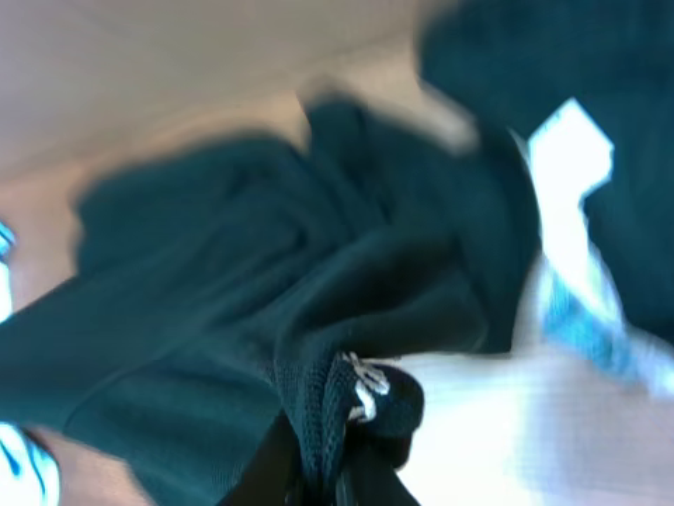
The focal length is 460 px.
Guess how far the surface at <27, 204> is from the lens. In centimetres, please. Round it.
66 cm

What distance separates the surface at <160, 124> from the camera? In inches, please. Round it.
22 in

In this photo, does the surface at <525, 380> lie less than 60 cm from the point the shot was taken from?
yes

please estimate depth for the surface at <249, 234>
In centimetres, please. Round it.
45 cm

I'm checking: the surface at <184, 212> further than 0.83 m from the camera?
no

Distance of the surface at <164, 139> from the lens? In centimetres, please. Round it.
54 cm

